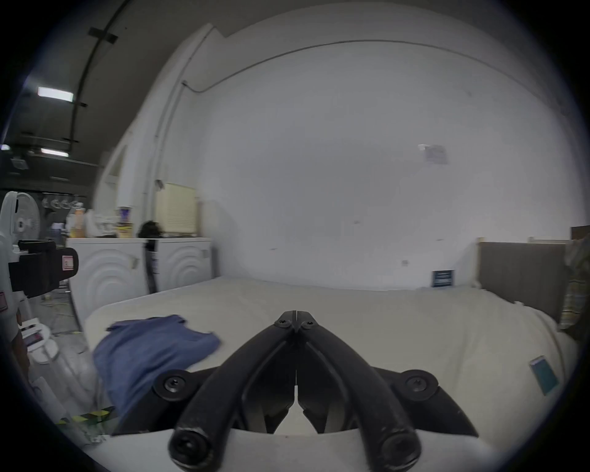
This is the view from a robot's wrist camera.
* **the point at column 284, row 244 depth from viewpoint (m):** 1.4
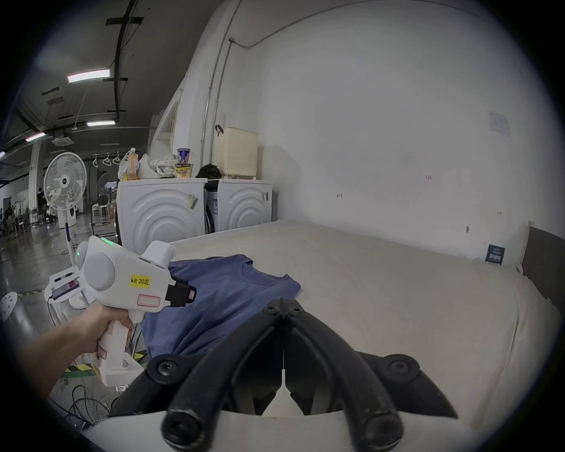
* **the point at column 340, row 153 depth from viewpoint (m):** 1.2
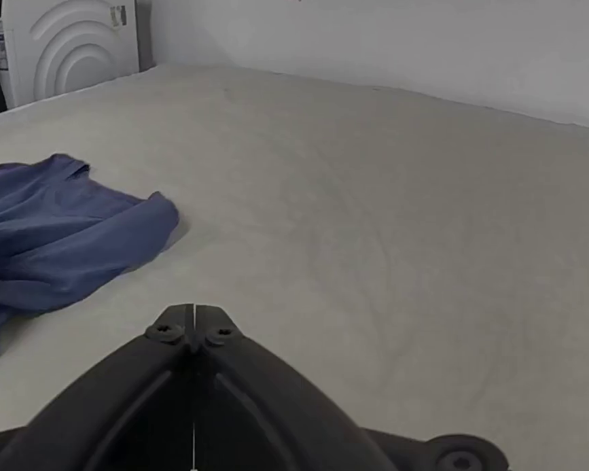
* **the point at column 56, row 346 depth from viewpoint (m):** 0.3
